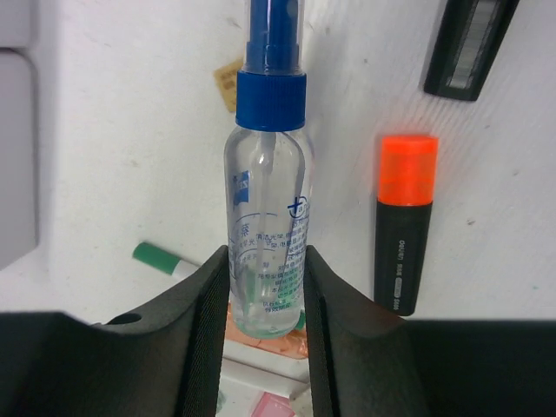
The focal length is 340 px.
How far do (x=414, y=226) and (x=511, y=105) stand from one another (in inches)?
2.79

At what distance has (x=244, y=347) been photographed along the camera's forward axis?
0.25 meters

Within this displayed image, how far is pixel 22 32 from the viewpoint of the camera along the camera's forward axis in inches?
7.19

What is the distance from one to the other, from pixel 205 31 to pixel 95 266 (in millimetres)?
182

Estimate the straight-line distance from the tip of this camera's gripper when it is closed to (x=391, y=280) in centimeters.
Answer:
8.1

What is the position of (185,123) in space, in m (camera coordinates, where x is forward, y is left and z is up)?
(0.191, 0.056, 0.049)

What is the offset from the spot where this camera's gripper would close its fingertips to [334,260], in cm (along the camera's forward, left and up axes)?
(5.8, -3.9, -0.5)

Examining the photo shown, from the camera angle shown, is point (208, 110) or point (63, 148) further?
point (63, 148)

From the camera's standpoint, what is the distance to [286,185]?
0.376 feet

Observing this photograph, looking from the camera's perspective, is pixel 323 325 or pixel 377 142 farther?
pixel 377 142

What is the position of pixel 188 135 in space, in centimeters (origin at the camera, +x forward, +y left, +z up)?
(19.4, 5.4, 4.4)

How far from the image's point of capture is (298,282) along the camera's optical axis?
13.7 centimetres

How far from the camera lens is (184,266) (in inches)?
8.93

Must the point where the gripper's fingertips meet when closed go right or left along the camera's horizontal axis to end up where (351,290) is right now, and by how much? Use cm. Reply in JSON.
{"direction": "right", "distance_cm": 2.7}

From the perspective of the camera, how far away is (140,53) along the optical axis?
0.18 metres

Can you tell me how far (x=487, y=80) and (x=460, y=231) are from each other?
77mm

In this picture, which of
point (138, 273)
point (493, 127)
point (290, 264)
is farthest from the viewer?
point (138, 273)

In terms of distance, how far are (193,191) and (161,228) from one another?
0.126ft

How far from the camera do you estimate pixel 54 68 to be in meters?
0.19

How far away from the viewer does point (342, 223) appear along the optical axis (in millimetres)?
196

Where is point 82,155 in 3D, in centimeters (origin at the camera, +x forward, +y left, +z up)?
(21.4, 12.8, 3.5)

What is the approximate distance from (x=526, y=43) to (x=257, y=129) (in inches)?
5.08

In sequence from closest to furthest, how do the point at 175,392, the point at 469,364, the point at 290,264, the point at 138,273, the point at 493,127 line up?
the point at 469,364 → the point at 175,392 → the point at 290,264 → the point at 493,127 → the point at 138,273

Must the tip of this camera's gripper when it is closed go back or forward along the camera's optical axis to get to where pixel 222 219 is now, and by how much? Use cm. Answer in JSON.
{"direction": "forward", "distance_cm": 6.3}

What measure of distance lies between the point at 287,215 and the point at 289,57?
0.168ft

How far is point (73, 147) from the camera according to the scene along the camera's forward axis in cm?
21.3

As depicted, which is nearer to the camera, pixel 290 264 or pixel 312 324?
pixel 312 324
